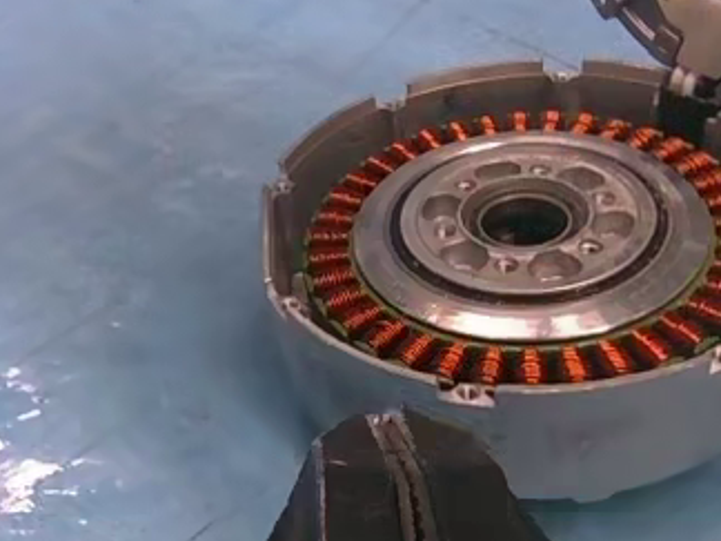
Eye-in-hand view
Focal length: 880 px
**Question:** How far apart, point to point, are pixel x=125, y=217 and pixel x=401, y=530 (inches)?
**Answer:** 6.9 inches

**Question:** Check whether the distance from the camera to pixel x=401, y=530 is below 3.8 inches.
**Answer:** Yes

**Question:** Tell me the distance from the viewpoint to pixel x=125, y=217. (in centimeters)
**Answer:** 23.0 centimeters

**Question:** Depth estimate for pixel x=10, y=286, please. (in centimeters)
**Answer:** 21.4 centimeters

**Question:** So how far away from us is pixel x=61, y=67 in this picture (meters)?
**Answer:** 0.306 meters

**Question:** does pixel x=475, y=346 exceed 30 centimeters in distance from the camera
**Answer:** No

